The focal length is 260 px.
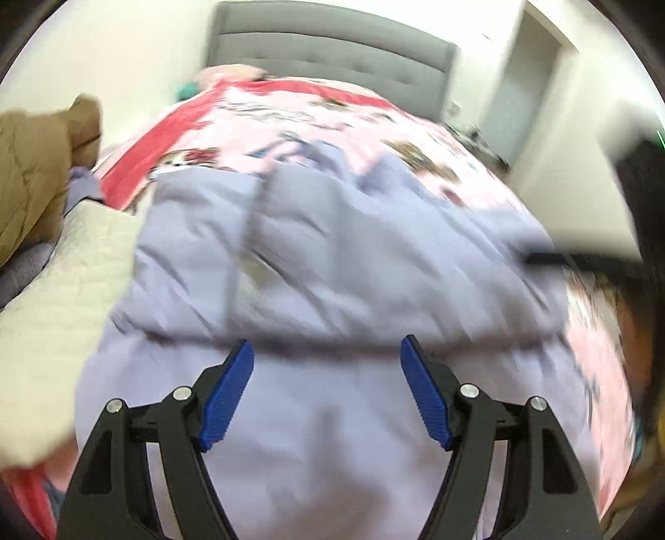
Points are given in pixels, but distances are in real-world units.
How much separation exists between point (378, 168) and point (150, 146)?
47.9 cm

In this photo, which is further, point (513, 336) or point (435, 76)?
point (435, 76)

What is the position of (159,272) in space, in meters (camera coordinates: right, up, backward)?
(-0.124, 0.006, -0.158)

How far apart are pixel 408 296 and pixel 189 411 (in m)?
0.150

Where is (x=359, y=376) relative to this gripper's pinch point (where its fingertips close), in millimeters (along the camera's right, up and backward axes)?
(20, -28, -28)

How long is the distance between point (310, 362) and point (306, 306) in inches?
1.44

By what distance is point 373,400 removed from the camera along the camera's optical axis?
0.151 m

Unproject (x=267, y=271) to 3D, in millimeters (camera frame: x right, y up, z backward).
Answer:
(-43, 6, -175)

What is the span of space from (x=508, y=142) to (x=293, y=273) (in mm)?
4412

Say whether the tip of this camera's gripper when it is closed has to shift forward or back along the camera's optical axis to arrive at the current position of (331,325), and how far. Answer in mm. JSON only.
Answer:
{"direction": "forward", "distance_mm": 33}

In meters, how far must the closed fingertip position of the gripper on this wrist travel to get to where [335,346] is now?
0.038

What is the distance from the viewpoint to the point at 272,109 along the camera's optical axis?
698 millimetres

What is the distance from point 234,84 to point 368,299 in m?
1.210

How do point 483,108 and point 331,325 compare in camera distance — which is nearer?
point 331,325

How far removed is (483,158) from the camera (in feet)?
4.605

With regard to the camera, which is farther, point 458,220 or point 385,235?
point 458,220

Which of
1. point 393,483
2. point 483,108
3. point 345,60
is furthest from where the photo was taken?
point 483,108

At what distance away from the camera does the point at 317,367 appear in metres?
0.157

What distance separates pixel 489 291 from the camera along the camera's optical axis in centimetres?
18.2

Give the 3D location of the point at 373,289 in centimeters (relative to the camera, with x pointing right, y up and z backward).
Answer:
(2.9, -0.7, -17.2)

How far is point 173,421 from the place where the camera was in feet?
0.183

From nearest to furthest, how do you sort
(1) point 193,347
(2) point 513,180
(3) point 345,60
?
1. (1) point 193,347
2. (3) point 345,60
3. (2) point 513,180

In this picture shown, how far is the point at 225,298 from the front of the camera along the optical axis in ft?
0.556

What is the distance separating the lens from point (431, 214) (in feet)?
0.681

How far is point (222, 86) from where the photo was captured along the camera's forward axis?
2.676 feet

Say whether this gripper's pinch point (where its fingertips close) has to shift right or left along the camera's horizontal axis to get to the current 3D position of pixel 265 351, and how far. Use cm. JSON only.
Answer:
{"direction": "left", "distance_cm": 4.0}

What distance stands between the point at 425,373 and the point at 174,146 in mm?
567
